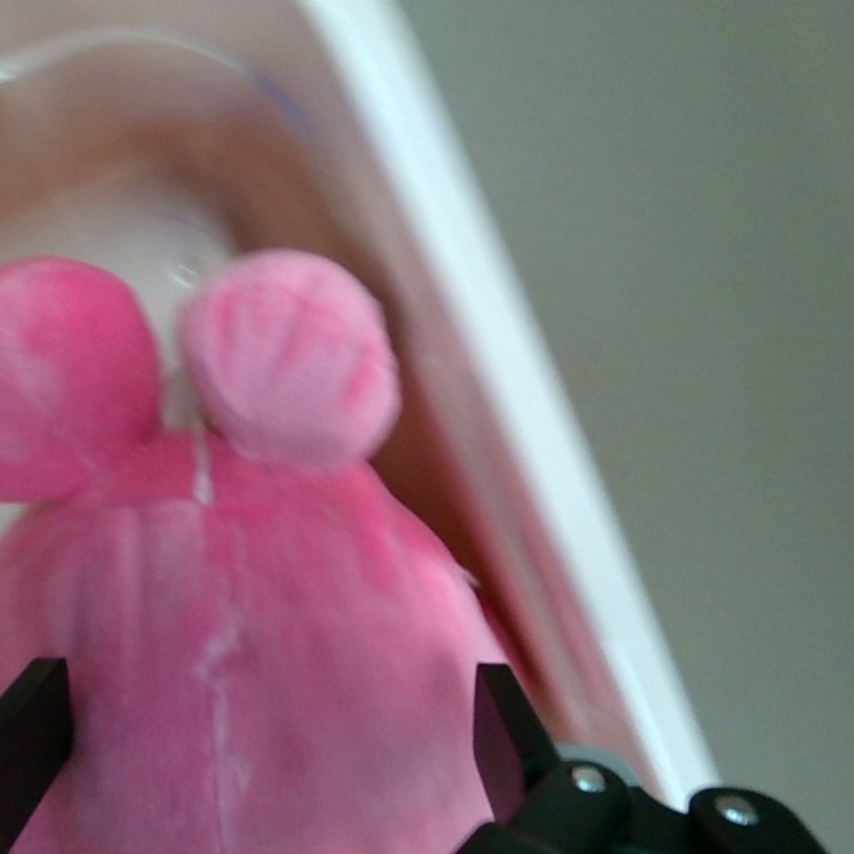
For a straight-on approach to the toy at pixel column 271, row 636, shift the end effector 1 mm to the left and 13 mm up.
